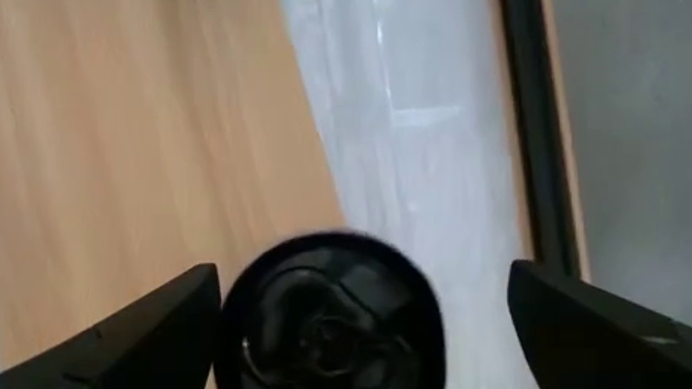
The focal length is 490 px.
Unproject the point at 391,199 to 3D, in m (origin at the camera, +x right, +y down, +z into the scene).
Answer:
(0.029, 0.003, 0.319)

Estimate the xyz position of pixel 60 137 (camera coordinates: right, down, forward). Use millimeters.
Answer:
(-156, -31, 257)

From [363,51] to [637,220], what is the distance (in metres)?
1.163

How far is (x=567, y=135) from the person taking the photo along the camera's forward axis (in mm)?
331

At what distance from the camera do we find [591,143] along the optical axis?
4.108 ft

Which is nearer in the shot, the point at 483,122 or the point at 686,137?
the point at 483,122

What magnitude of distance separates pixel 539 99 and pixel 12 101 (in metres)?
0.317

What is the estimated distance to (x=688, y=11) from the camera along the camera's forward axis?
4.317 ft

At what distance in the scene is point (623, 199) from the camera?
49.02 inches

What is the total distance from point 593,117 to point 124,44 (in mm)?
1239

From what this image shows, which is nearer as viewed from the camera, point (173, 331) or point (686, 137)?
point (173, 331)

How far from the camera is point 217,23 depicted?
27.5 centimetres

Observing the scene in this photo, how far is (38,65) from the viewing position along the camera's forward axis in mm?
260

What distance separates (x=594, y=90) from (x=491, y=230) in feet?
3.655

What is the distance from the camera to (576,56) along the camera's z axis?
1.269 m

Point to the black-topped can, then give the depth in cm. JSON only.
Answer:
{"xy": [328, 349], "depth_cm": 10.2}

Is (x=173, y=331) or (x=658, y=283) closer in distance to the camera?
(x=173, y=331)

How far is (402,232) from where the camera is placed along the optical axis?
12.48 inches
